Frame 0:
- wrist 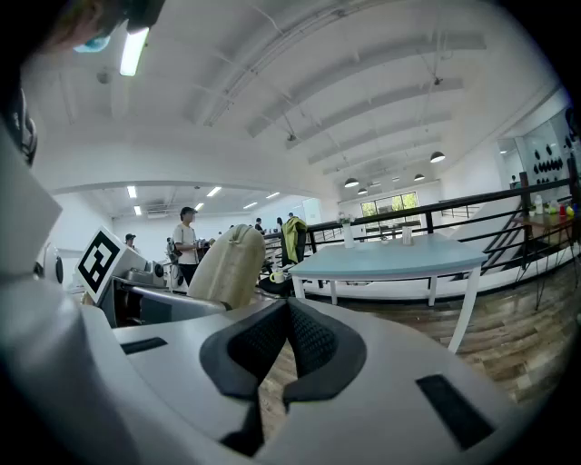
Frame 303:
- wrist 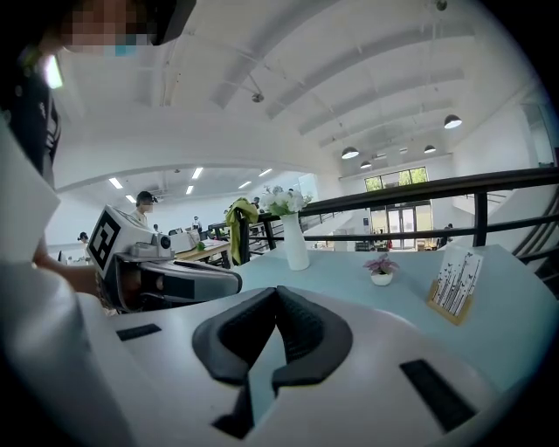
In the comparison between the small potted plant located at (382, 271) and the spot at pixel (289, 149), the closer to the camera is the small potted plant located at (382, 271).
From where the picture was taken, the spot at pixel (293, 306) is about 0.3 ft away.
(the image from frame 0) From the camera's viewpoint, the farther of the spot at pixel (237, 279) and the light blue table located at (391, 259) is the light blue table located at (391, 259).
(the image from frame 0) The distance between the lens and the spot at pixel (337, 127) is 11.1 ft.
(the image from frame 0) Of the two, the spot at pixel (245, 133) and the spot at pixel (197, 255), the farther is the spot at pixel (245, 133).
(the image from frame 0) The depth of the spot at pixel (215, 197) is 16.6 ft.
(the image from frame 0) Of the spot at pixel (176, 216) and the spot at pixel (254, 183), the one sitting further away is the spot at pixel (176, 216).
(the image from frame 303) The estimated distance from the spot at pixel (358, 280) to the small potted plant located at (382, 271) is 0.3 ft.
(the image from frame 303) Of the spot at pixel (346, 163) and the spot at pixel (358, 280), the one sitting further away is the spot at pixel (346, 163).
